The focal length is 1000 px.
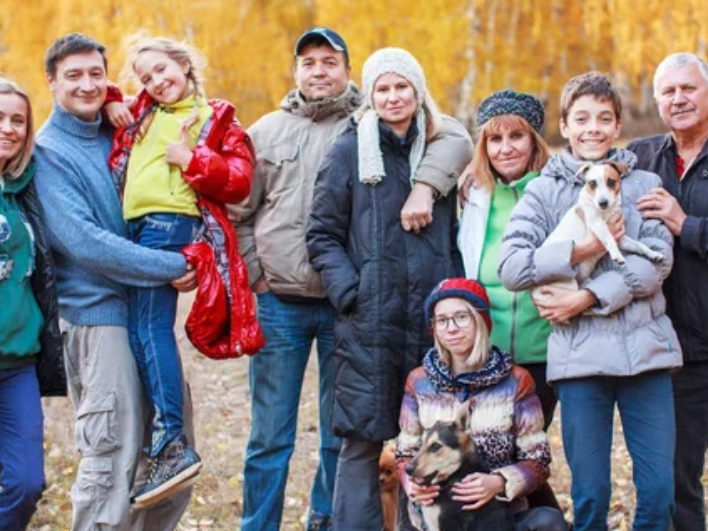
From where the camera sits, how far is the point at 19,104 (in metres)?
4.14

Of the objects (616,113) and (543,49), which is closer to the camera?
(616,113)

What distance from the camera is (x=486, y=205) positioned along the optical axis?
4248 mm

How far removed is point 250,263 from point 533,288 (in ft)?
4.69

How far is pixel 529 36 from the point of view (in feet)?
74.9

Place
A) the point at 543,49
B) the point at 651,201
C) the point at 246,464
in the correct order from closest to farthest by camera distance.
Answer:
the point at 651,201 → the point at 246,464 → the point at 543,49

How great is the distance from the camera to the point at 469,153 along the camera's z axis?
4.49 meters

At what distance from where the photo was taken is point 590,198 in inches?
148

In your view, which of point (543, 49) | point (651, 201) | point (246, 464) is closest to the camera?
point (651, 201)

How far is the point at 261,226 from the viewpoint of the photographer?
4.68 meters

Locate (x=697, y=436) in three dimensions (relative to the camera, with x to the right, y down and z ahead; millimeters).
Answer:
(1456, 724, 4217)

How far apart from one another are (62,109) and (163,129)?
1.45ft

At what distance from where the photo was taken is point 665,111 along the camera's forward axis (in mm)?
4099

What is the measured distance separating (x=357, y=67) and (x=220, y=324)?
15.9 metres

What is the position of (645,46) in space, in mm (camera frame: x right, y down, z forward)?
(6106, -4591, 21174)

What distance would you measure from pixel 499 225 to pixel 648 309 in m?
0.75

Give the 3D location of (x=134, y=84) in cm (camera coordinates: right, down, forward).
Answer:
(-97, -80, 449)

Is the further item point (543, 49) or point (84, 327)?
point (543, 49)

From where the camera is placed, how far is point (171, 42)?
14.4 feet

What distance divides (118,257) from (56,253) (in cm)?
39

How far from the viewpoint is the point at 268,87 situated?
20616 millimetres

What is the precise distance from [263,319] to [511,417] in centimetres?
134

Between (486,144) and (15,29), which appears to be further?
(15,29)
